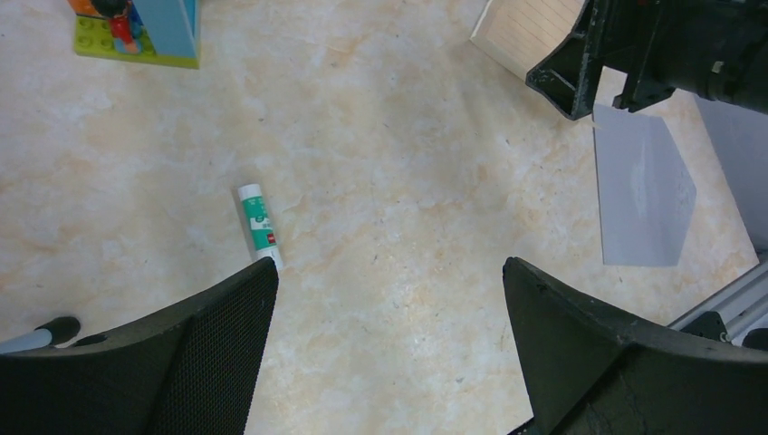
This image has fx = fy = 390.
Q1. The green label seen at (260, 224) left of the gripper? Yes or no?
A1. Yes.

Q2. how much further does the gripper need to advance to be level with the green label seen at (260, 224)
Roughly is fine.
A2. 5 inches.

